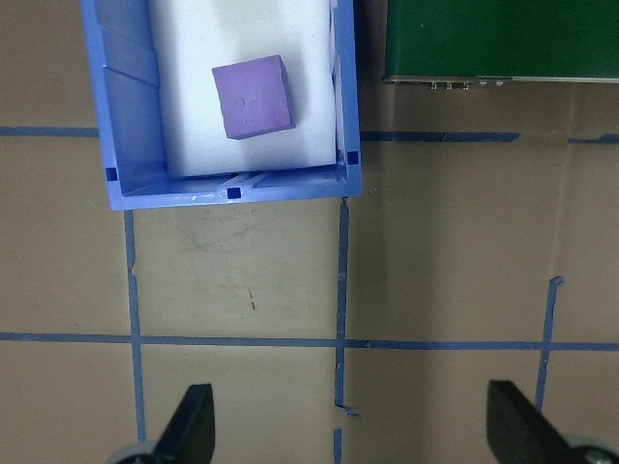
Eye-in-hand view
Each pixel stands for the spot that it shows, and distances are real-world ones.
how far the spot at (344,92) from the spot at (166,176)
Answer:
The distance from the spot at (344,92) to the spot at (166,176) is 20.6 cm.
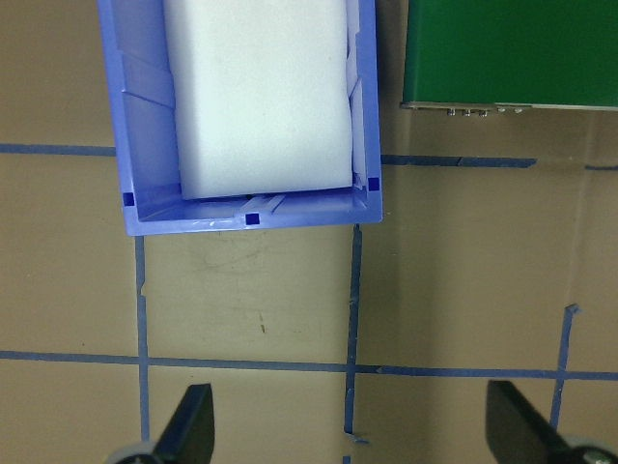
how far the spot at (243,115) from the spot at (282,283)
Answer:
The distance from the spot at (243,115) to the spot at (282,283) is 18.7 cm.
